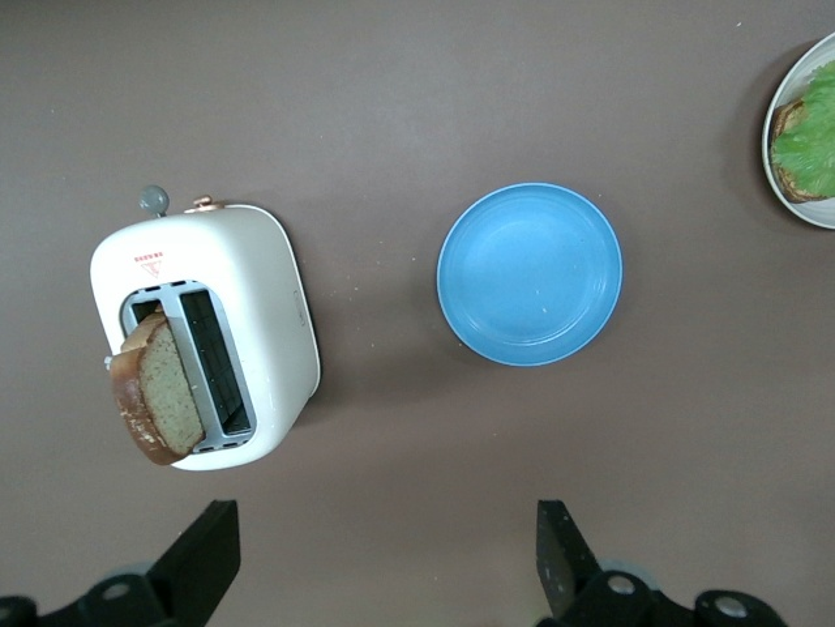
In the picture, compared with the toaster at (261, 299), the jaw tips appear lower.
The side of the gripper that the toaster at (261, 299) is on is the left.
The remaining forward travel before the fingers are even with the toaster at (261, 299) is 274 millimetres.
